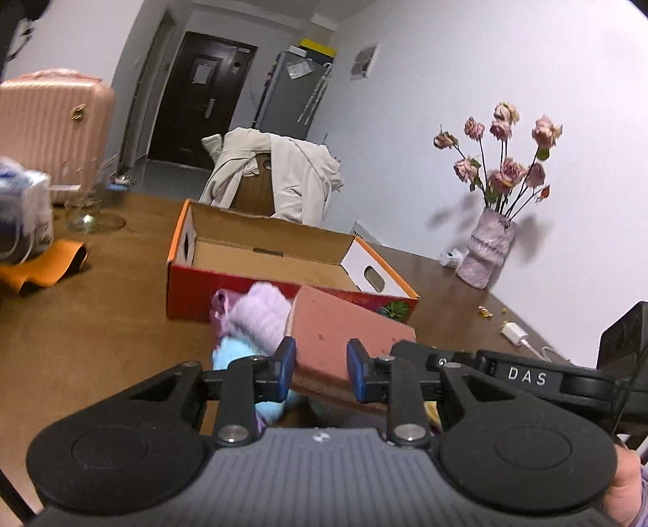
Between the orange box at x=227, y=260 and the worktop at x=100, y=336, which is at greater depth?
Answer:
The orange box is further away.
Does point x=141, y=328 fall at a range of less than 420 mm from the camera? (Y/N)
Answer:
Y
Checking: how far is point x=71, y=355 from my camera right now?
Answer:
Point x=71, y=355 sits about 200 mm away.
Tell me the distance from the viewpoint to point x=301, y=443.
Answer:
56 mm or so.
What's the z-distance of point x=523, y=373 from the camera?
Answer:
Its depth is about 125 mm.
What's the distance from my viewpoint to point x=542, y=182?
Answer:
Roughly 639 mm.
